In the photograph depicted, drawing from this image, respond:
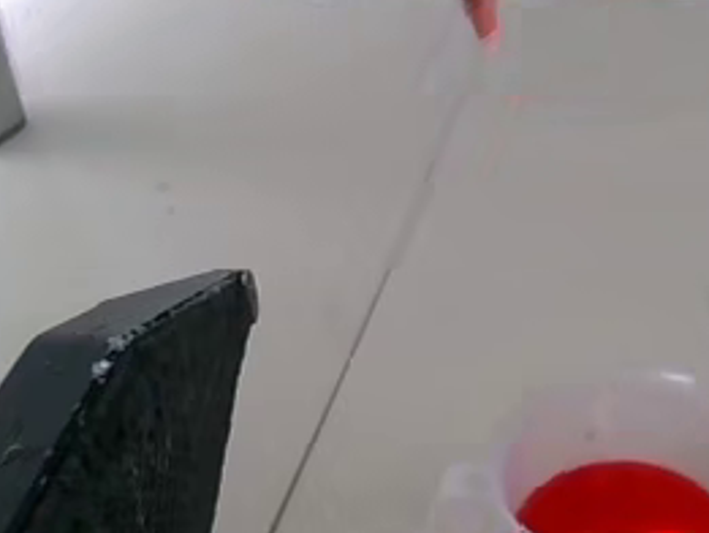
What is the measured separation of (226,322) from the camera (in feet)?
0.316

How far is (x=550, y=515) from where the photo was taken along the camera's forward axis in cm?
30.8

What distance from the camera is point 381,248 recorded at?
500 millimetres

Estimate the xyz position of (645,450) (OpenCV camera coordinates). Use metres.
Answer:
(0.085, 0.054, 0.310)

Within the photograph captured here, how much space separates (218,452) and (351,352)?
35.4 centimetres

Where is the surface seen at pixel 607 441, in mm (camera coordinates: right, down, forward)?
(74, 52, 313)

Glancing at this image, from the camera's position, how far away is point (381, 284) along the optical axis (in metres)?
0.480

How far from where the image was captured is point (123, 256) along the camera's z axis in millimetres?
511

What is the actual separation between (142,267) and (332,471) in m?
0.156

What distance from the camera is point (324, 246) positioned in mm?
506

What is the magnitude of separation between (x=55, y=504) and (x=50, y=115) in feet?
1.908

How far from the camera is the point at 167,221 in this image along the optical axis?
1.748 feet

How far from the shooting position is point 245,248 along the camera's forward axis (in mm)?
509

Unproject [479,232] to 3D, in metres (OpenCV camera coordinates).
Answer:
(0.059, -0.016, 0.503)

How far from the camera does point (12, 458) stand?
0.069 metres
